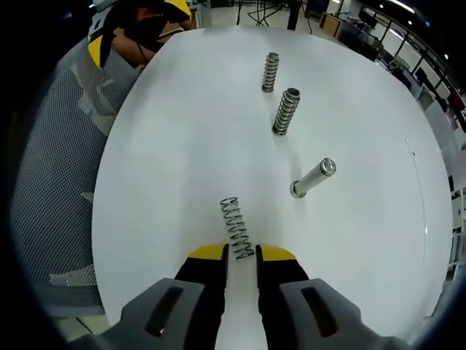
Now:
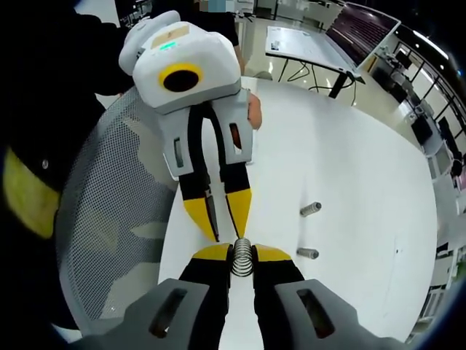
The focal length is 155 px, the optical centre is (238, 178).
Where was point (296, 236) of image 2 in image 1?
[265, 112]
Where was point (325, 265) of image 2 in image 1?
[330, 150]
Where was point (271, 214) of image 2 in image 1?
[223, 94]
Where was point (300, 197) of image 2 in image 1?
[258, 78]
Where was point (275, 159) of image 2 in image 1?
[222, 59]
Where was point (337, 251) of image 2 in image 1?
[338, 133]
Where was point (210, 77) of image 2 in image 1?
out of view
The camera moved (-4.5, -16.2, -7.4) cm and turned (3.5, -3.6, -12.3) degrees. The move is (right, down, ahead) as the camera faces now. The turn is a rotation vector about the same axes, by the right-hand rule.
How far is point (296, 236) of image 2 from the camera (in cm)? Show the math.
In image 1: (265, 112)
Lens distortion: too large to triangulate
Depth by eye ≈ 24.7 cm
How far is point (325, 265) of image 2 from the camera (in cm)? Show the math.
In image 1: (330, 150)
Lens distortion: too large to triangulate
Depth by eye ≈ 22.4 cm
